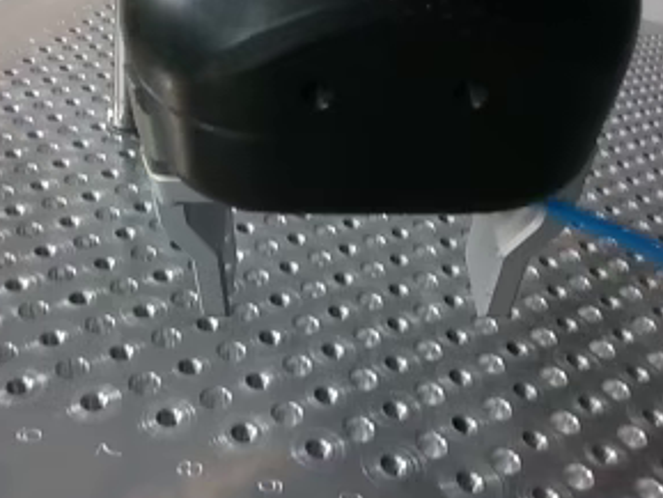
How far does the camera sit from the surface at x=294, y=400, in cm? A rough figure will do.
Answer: 19 centimetres.
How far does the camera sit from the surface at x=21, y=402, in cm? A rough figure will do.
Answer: 18 centimetres.
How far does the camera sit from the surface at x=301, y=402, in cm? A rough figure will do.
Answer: 19 centimetres.
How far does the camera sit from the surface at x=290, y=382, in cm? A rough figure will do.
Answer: 20 centimetres.
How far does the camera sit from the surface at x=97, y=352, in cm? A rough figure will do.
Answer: 20 centimetres.
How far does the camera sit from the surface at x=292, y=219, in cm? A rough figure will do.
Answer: 28 centimetres.
